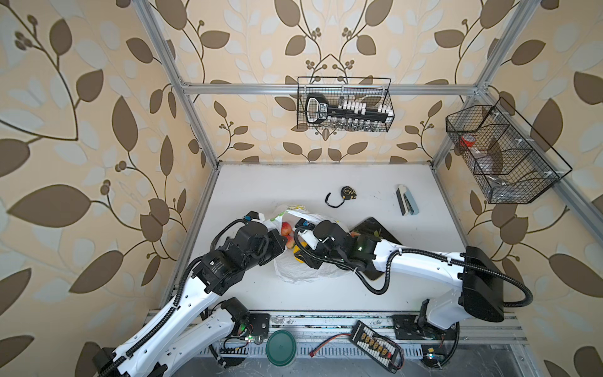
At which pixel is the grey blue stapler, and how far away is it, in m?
(405, 199), 1.042 m
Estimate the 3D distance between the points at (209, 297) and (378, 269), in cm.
36.8
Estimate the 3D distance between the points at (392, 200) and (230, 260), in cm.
80.9
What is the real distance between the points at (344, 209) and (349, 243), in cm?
47.4
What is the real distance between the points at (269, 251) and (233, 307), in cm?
21.7
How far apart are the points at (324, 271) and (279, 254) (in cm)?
21.5
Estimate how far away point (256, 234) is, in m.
0.520
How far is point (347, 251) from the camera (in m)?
0.582
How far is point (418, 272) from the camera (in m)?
0.488
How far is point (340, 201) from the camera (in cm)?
108.1
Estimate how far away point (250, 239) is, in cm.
51.5
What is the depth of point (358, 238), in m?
0.605
